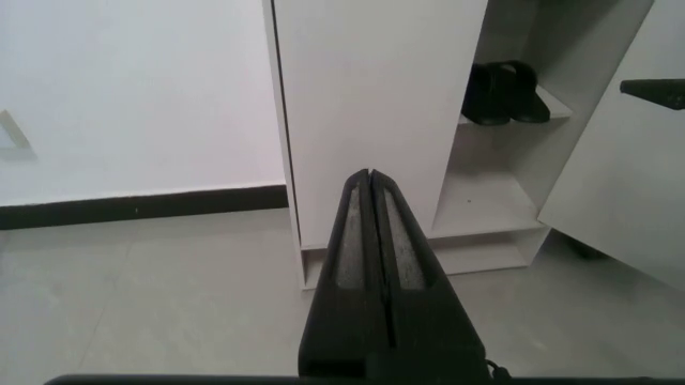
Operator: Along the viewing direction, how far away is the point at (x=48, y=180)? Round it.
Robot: Looks like 0.64 m.
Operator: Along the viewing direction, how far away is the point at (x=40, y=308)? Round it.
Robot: Looks like 0.59 m.
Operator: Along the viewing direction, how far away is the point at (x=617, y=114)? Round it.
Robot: Looks like 0.42 m.
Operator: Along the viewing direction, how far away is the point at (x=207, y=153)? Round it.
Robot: Looks like 0.65 m.
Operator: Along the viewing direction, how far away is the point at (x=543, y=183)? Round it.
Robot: Looks like 0.57 m.
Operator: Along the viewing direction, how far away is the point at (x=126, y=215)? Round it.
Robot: Looks like 0.69 m.
